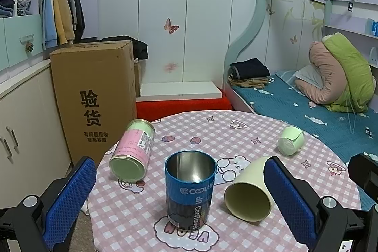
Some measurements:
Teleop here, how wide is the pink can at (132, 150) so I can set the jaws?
67 mm
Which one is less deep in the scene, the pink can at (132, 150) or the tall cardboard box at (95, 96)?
the pink can
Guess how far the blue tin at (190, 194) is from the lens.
237 mm
